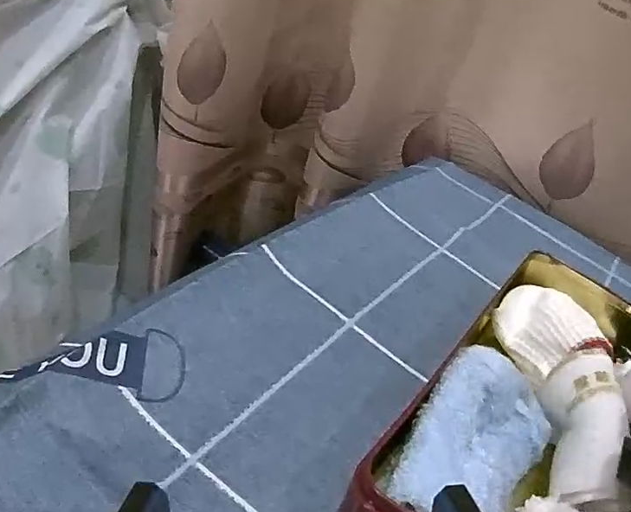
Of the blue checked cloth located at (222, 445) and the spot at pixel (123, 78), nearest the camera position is the blue checked cloth located at (222, 445).
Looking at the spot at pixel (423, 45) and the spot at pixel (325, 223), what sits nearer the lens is the spot at pixel (325, 223).
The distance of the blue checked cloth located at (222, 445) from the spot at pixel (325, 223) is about 0.187 m.
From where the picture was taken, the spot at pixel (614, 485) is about 0.177 m away.
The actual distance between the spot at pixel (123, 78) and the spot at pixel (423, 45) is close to 0.342 m.
